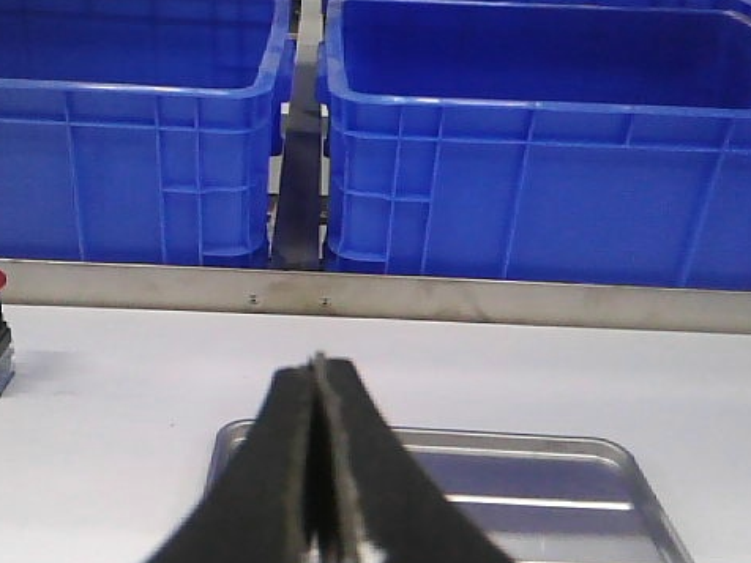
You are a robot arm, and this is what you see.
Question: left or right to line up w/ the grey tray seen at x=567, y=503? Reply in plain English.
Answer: For alignment with the grey tray, the direction of travel is right.

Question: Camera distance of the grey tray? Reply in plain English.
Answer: The grey tray lies at roughly 41.0 centimeters from the camera.

